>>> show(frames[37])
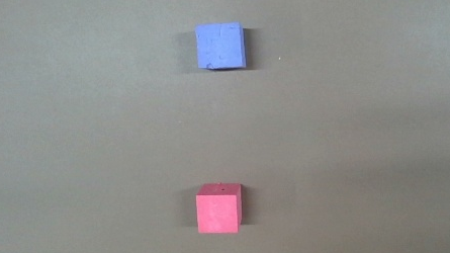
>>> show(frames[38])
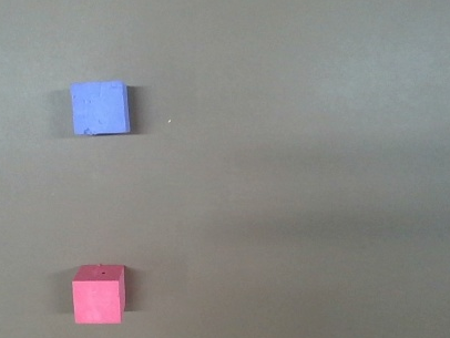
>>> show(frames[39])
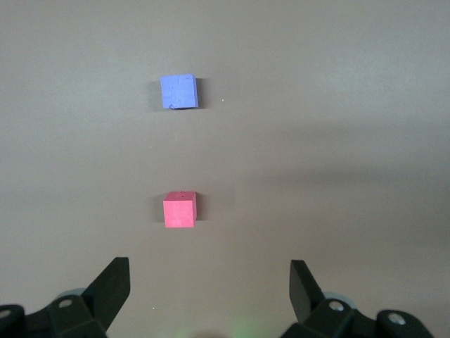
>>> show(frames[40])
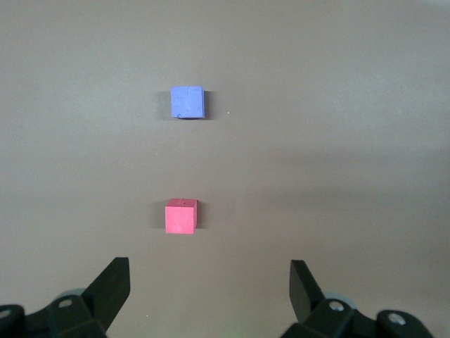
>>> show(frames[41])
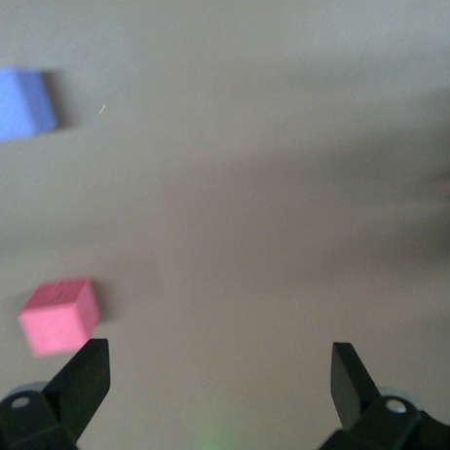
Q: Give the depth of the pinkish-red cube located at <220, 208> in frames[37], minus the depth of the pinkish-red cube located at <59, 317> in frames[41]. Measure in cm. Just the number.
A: 16.3
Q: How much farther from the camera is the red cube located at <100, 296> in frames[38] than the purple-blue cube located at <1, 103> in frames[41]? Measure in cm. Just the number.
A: 21.6
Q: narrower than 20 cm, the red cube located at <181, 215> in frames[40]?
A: Yes
